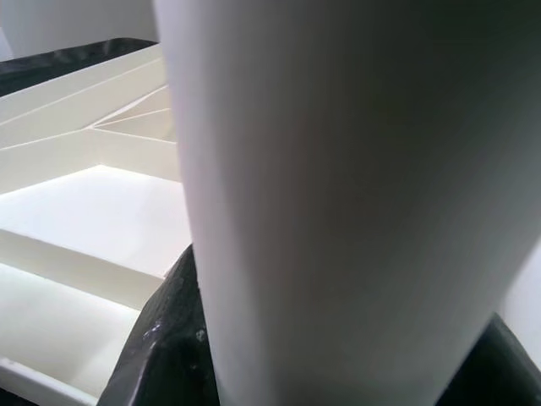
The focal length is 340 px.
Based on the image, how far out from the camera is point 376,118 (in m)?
0.04

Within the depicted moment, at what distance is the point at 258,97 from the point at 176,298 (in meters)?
0.04

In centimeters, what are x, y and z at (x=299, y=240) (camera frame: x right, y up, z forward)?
(0.4, -0.7, 5.3)

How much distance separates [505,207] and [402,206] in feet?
0.07

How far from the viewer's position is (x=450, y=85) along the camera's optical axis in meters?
0.04

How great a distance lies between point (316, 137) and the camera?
4.7cm

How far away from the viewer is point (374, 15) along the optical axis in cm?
4.0

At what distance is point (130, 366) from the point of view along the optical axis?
56mm

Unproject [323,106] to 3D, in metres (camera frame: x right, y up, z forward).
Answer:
(0.007, 0.012, 0.045)

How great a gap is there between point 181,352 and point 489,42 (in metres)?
0.06

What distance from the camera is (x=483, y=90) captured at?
44 millimetres

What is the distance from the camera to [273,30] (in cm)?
4.3

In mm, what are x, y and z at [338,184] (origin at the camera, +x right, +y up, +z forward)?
(9, 2, 49)

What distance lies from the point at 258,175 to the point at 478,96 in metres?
0.03

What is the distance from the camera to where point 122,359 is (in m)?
0.06

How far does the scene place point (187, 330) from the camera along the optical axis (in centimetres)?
6.0

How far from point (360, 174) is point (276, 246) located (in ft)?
0.06
